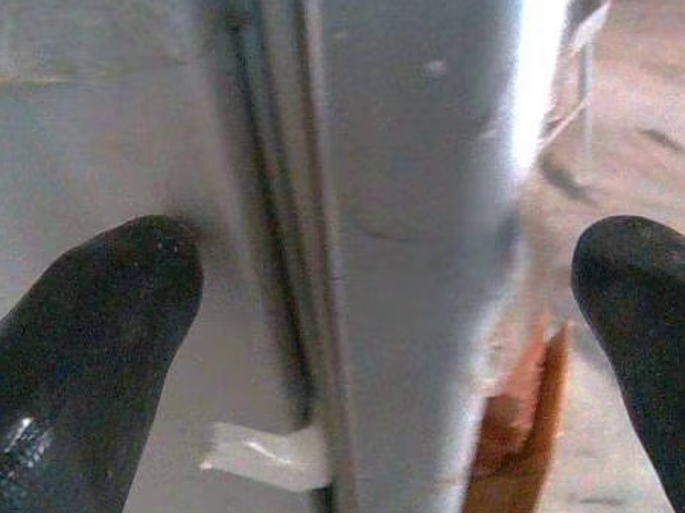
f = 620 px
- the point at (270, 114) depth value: 8.5 centimeters
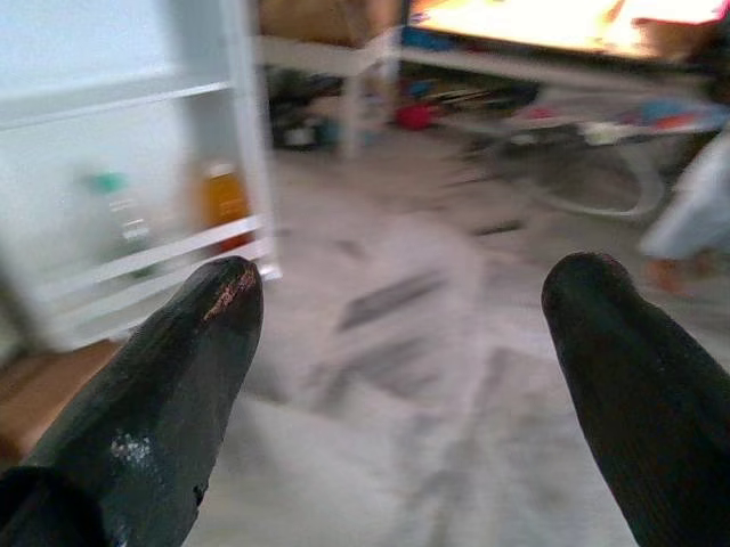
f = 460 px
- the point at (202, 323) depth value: 7.2 centimeters
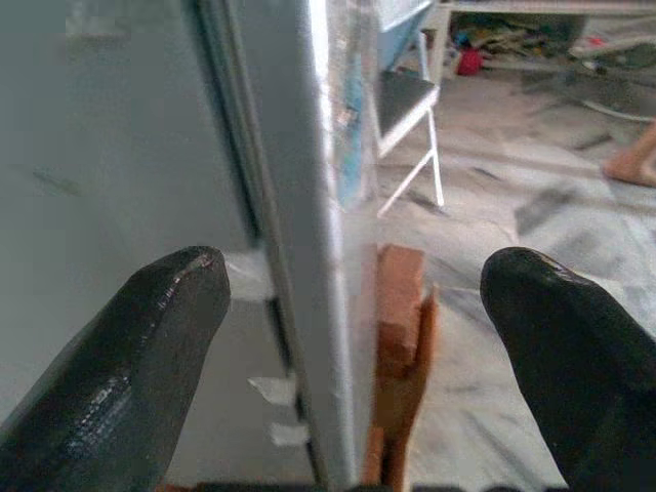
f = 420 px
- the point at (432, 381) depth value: 86.9 centimeters
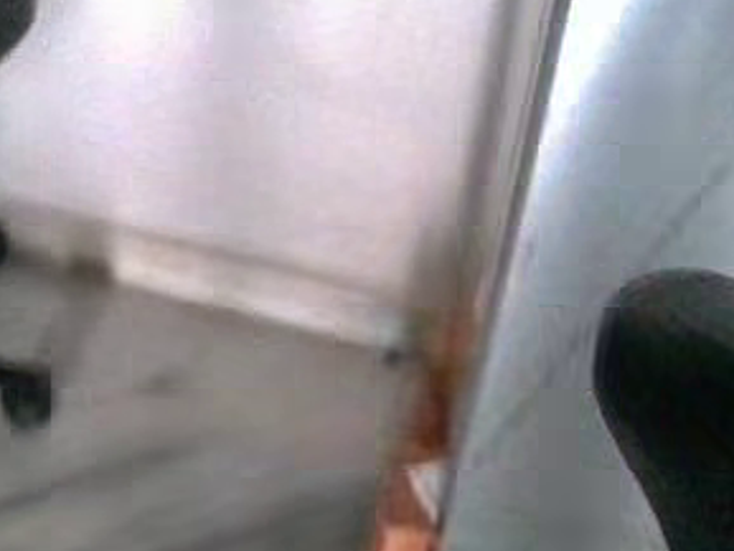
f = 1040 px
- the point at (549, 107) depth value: 50.4 centimeters
